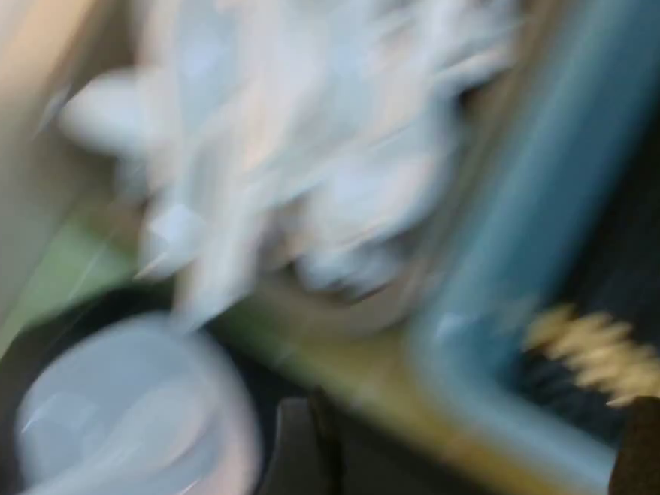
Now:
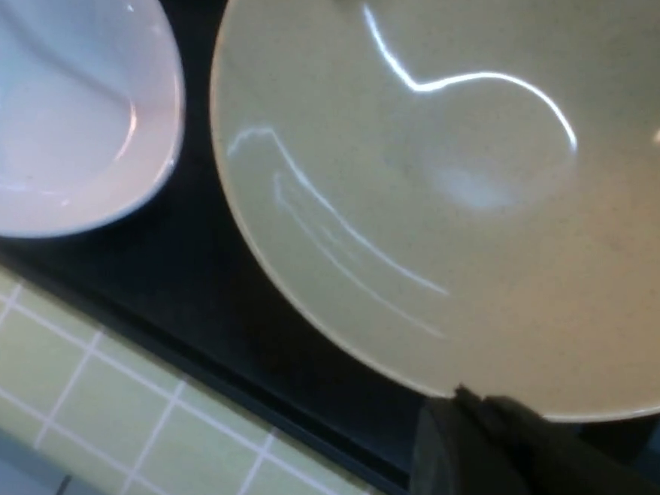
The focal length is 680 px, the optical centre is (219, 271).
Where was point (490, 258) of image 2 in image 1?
out of view
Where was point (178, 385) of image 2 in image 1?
out of view
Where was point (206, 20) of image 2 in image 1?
out of view
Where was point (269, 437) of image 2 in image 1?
out of view
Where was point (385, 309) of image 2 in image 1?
out of view
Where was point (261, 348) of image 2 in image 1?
out of view
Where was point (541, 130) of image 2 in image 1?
out of view
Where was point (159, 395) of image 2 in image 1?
out of view
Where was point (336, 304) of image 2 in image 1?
out of view
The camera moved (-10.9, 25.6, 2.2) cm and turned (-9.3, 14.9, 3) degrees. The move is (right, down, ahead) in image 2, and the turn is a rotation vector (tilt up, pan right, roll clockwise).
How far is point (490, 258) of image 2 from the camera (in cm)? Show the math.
Same point in image 1: out of view, so can't triangulate
Depth ≈ 28.4 cm
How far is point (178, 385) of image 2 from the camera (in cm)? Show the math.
Same point in image 1: out of view, so can't triangulate
Depth ≈ 32.2 cm
